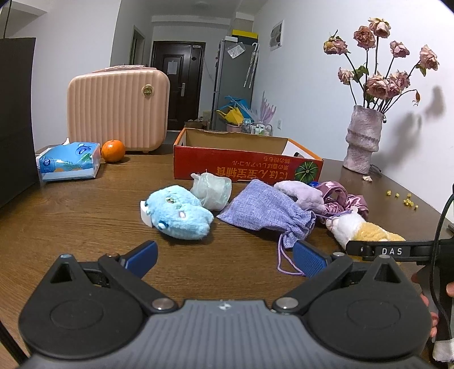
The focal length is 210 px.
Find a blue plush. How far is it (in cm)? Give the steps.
Position in the image: (177, 213)
Opposite edges: (152, 193), (204, 236)
Size in pixels = √((204 − 152)² + (236 − 193)²) = 67 px
True size ≈ 8.4 cm
Depth = focal length × true size / size in pixels = 210 × 8.4 / 67 = 26.3 cm
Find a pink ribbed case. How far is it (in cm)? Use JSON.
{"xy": [122, 103], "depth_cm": 47.7}
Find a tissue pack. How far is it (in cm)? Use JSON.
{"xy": [76, 160], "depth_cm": 34.9}
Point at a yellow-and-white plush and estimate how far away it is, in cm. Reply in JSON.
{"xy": [347, 227], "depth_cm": 24.9}
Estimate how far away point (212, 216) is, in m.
0.289
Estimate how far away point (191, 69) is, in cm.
411.7
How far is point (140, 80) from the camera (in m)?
0.462
